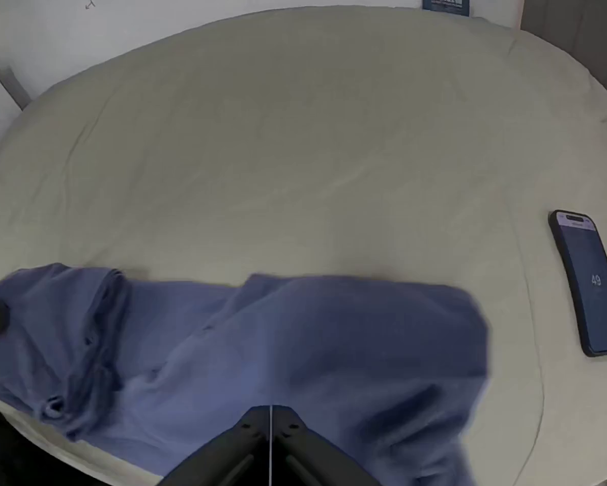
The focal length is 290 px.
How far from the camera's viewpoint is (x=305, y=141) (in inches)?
12.26

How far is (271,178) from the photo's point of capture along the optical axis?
286 mm

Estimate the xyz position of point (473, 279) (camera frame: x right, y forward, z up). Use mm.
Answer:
(138, 208, -26)

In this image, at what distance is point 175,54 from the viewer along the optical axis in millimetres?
593

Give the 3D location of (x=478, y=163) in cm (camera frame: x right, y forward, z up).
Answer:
(18.9, 27.4, 9.0)

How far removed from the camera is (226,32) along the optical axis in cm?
64.5

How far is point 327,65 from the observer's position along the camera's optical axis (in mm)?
417

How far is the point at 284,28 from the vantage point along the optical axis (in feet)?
1.926

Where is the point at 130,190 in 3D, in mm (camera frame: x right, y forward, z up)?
(-208, 308, 70)

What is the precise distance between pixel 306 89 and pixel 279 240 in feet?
0.833

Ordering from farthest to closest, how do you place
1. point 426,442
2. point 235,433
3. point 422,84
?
point 422,84 > point 426,442 > point 235,433

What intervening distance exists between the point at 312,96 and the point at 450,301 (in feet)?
1.006

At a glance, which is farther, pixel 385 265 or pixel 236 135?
pixel 236 135

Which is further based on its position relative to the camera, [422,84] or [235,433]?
[422,84]

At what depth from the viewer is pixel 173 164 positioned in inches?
12.62

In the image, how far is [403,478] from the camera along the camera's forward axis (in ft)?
0.439

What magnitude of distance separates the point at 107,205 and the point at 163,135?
0.419 ft

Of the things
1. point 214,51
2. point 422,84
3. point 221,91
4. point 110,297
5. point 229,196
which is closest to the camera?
point 110,297

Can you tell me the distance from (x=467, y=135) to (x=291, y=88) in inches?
9.58

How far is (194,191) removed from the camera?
290 mm

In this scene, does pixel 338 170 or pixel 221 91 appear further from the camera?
pixel 221 91

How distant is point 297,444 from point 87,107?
779mm
